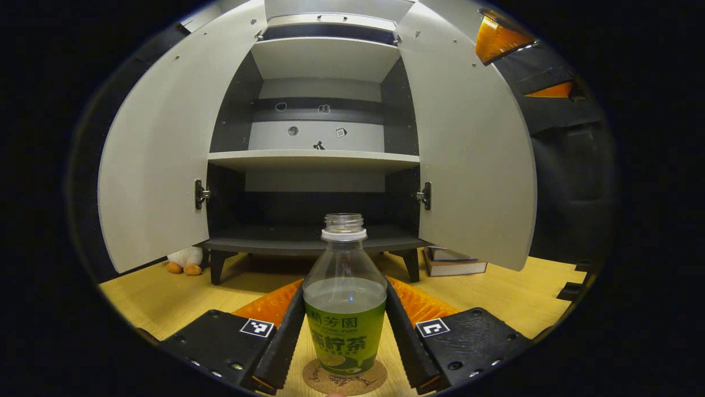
sensor-to-surface at (501, 187) distance:
183 millimeters
sensor-to-grey cabinet at (315, 159) distance:
362 millimeters
sensor-to-surface at (469, 230) distance:
245 millimeters
sensor-to-surface at (431, 106) distance:
321 millimeters
sensor-to-surface at (248, 292) distance:
333 millimeters
sensor-to-surface at (344, 118) distance:
621 millimeters
the surface at (258, 264) depth:
496 millimeters
camera-to-surface at (260, 194) distance:
562 millimeters
